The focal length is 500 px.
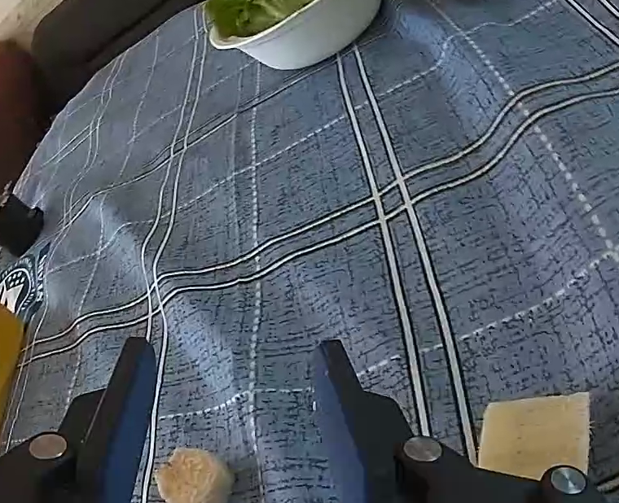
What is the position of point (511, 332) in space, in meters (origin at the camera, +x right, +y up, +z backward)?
(0.075, -0.030, -0.171)

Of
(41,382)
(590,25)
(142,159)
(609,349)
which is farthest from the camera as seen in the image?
(142,159)

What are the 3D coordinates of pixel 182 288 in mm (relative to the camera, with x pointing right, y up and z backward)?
(-74, -22, -285)

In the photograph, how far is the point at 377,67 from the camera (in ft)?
0.992

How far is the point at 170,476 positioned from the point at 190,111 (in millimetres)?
338

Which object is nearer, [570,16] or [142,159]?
[570,16]

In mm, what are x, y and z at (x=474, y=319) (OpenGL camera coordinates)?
(63, -26, -183)

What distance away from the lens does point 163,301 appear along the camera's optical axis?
0.288 metres

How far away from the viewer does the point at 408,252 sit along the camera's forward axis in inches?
8.61

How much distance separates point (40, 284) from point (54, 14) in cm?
150.6

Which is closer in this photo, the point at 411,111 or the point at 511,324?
the point at 511,324

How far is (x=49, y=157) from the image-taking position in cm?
60.1

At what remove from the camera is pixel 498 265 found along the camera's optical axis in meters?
0.189

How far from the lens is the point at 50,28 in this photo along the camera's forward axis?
1.468 m

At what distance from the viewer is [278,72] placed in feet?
1.260

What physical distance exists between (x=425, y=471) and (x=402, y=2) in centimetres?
32.3

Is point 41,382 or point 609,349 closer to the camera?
point 609,349

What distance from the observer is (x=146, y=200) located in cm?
37.4

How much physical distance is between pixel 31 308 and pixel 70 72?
4.716 ft

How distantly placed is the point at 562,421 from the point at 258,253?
0.614ft

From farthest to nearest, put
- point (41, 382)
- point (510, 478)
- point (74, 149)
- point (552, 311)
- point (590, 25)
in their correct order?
point (74, 149) > point (41, 382) > point (590, 25) > point (552, 311) > point (510, 478)

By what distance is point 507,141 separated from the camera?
21.1cm

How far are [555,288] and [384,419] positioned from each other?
0.108 metres
